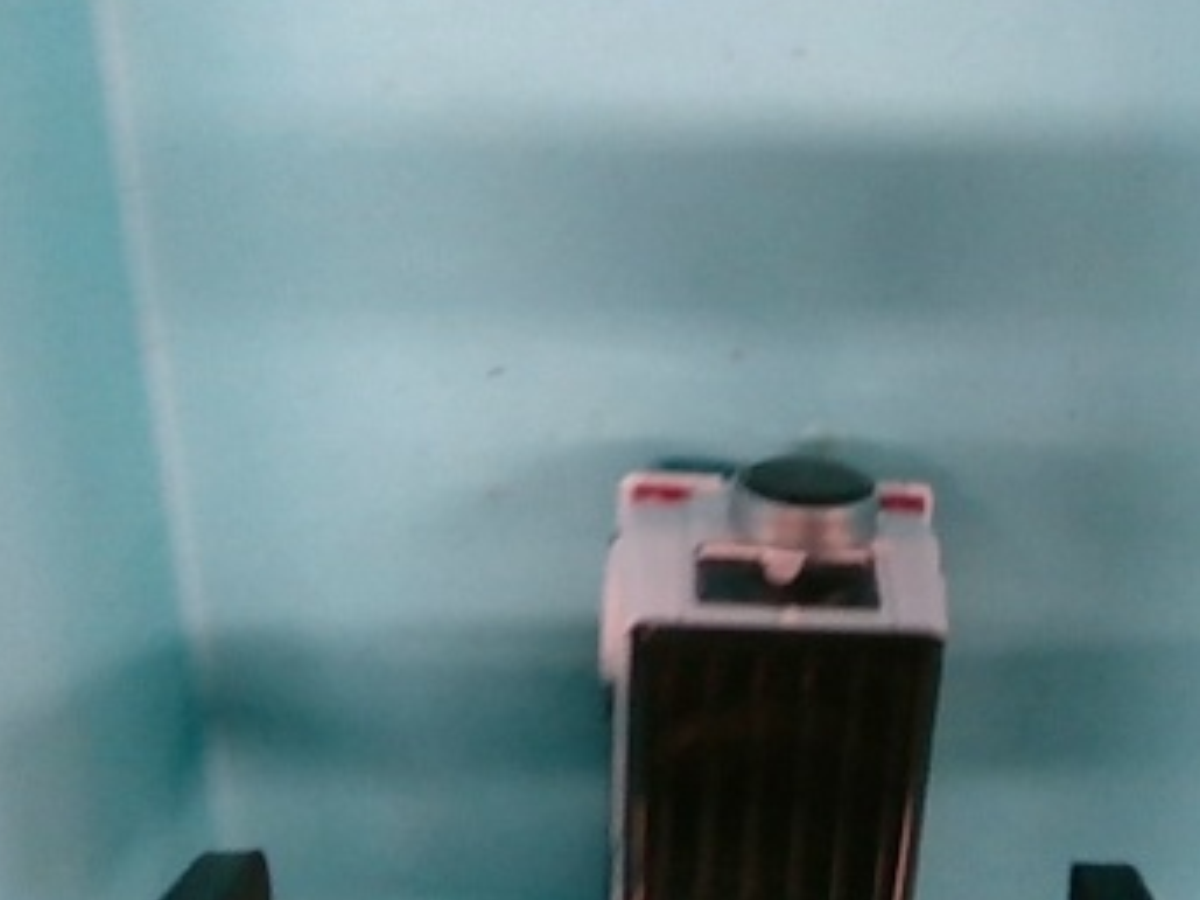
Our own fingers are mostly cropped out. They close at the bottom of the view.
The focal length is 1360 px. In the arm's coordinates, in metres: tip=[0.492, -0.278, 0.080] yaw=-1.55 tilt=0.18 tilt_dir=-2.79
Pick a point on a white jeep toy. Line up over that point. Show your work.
White jeep toy: pixel (771, 786)
Going straight down, the gripper lands at: (680, 787)
Offset right in the image ≈ 0.012 m
Offset up in the image ≈ 0.000 m
Image right, in the arm's axes = (cos(yaw), sin(yaw)) = (cos(-1.55), sin(-1.55)) = (0.021, -1.000)
Image up, in the arm's axes = (-sin(yaw), cos(yaw)) = (1.000, 0.021)
Move = offset right × image right + offset up × image up = 0.012 × (0.021, -1.000) + 0.000 × (1.000, 0.021) = (0.000, -0.012) m
New position = tip + move = (0.492, -0.278) + (0.000, -0.012) = (0.492, -0.290) m
Length of the move = √(0.000² + (-0.012)²) = 0.012 m
Lined up before the move (within 0.02 m)? 0.012 < 0.02, so yes
